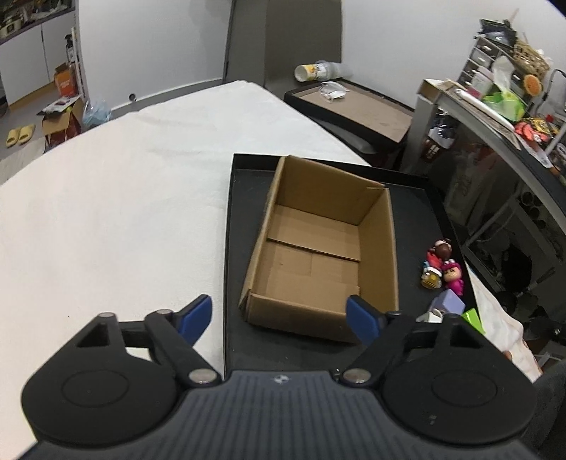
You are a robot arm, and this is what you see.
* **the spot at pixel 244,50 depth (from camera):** 1.301 m.
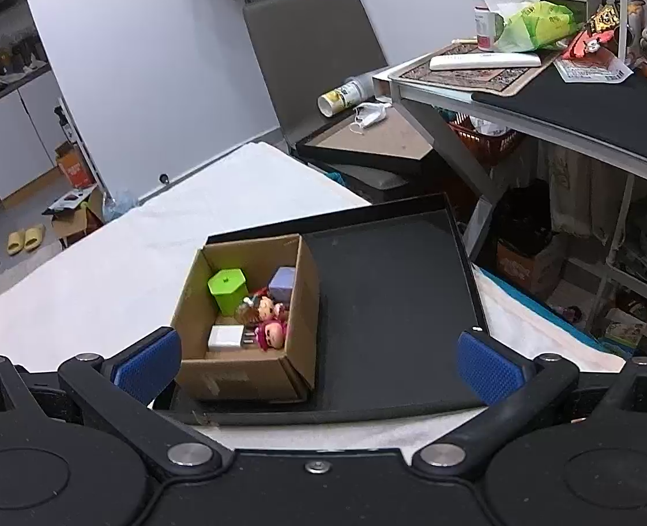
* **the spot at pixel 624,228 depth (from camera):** 0.694 m.
